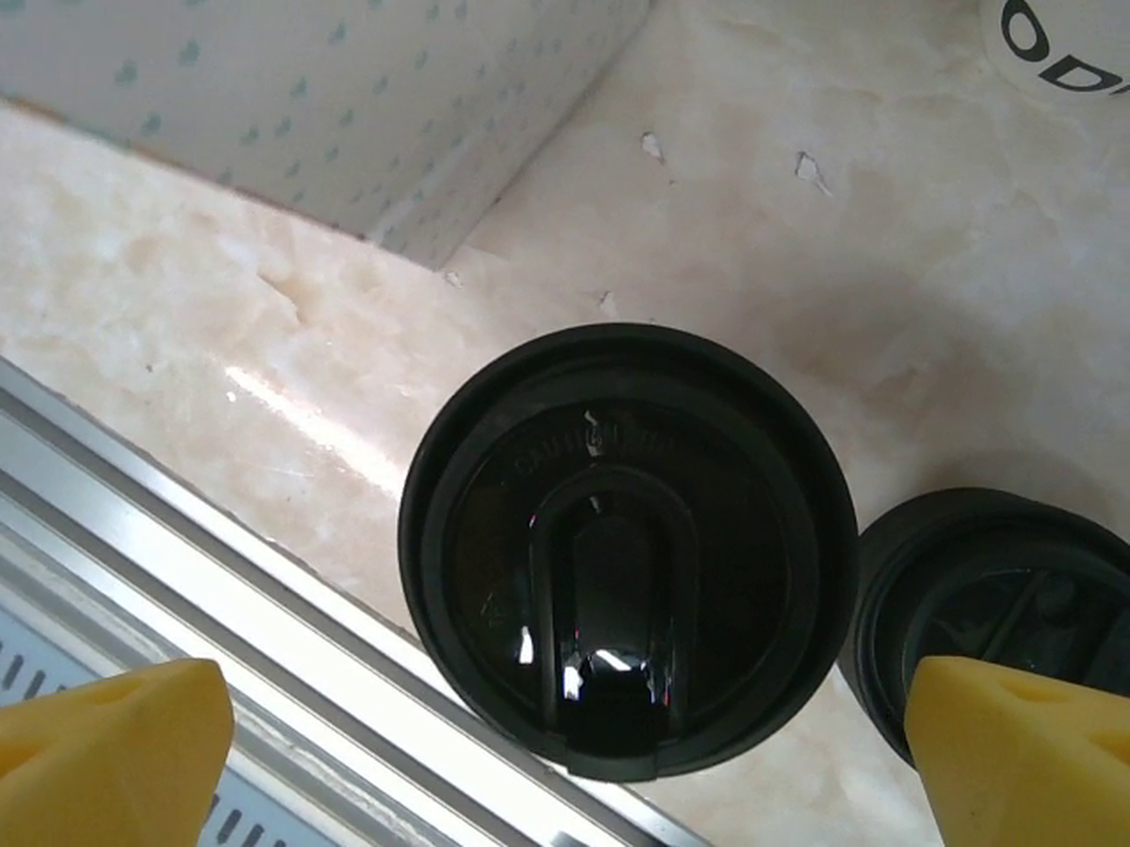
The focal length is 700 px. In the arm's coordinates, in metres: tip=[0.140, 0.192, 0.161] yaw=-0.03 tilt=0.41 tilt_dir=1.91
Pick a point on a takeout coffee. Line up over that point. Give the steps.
Takeout coffee: at (618, 547)
Spot straight below the gripper: (593, 622)
Error right in the picture ≈ 0.005 m
Error up in the picture ≈ 0.013 m
Picture right, in the arm's axes = (cos(yaw), sin(yaw)) = (cos(-0.03), sin(-0.03)) = (1.000, -0.030)
Picture up, in the arm's axes = (-sin(yaw), cos(yaw)) = (0.030, 1.000)
Move = error right × picture right + error up × picture up = 0.005 × (1.000, -0.030) + 0.013 × (0.030, 1.000) = (0.005, 0.013) m
Target = tip + move = (0.140, 0.192) + (0.005, 0.013) = (0.145, 0.205) m
Length of the move = √(0.005² + 0.013²) = 0.014 m
Lined up to begin with (within 0.02 m)? 0.014 < 0.02, so yes
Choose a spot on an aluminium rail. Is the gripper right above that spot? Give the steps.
Aluminium rail: at (212, 583)
Spot straight below the gripper: (593, 622)
Error right in the picture ≈ -0.162 m
Error up in the picture ≈ -0.036 m (measured in the arm's xy plane; from this camera angle, the point appears above the landing spot)
Picture right, in the arm's axes = (cos(yaw), sin(yaw)) = (cos(-0.03), sin(-0.03)) = (1.000, -0.030)
Picture up, in the arm's axes = (-sin(yaw), cos(yaw)) = (0.030, 1.000)
Move = error right × picture right + error up × picture up = -0.162 × (1.000, -0.030) + (-0.036) × (0.030, 1.000) = (-0.163, -0.031) m
Target = tip + move = (0.140, 0.192) + (-0.163, -0.031) = (-0.023, 0.161) m
Length of the move = √((-0.163)² + (-0.031)²) = 0.166 m
Lined up (within 0.02 m)? 0.166 ≥ 0.02, so no
